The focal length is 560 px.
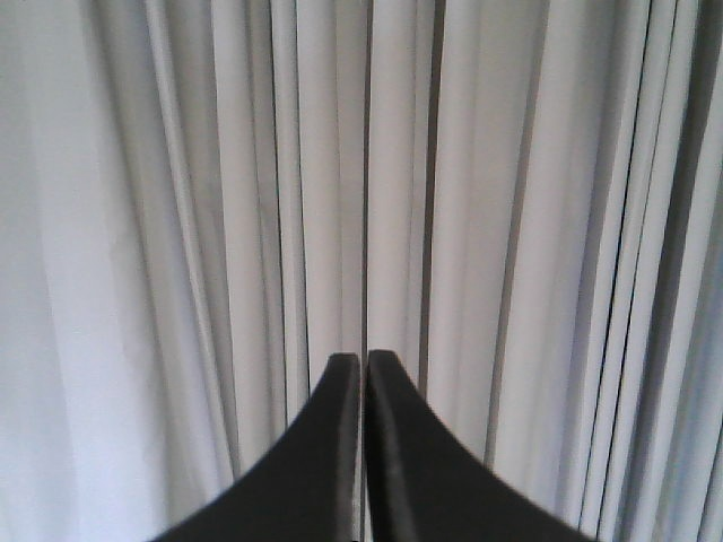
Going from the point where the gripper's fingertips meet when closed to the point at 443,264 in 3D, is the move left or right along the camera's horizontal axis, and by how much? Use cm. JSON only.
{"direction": "right", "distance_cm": 13.8}

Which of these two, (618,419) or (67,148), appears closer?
(67,148)

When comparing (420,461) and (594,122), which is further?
(594,122)

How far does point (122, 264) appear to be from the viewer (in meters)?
0.860

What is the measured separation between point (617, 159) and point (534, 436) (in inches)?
21.39

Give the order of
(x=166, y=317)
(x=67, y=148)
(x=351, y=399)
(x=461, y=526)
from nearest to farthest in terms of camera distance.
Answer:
(x=461, y=526), (x=351, y=399), (x=67, y=148), (x=166, y=317)

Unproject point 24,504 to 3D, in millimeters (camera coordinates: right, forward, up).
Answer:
(-543, 906, -407)

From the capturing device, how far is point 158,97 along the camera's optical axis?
2.829 ft

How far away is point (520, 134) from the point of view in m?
0.950

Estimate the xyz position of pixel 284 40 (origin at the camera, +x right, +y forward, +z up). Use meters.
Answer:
(-0.117, 0.844, 0.318)

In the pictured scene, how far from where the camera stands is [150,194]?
903mm

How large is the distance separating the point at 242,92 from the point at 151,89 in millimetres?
135

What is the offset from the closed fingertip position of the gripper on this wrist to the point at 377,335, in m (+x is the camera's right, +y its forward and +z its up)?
(0.028, 0.873, -0.119)

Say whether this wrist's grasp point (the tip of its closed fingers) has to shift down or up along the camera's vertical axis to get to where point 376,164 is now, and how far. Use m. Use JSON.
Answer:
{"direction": "up", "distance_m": 0.171}

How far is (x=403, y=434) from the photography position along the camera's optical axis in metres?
0.083

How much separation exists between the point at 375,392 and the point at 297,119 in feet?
2.694

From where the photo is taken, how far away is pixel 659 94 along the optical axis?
0.830 m

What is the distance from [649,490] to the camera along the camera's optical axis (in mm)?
1060

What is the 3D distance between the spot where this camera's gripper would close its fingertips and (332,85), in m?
0.791

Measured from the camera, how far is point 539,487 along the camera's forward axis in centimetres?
113.0

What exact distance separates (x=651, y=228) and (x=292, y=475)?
960 mm

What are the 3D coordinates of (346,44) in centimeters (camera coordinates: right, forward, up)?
(-2.5, 88.1, 32.5)

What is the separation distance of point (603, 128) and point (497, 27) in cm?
23.6

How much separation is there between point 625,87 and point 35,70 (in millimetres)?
849

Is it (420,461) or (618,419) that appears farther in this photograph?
(618,419)

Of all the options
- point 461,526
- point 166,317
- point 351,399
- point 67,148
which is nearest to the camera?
point 461,526

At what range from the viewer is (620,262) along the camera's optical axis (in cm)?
94.8
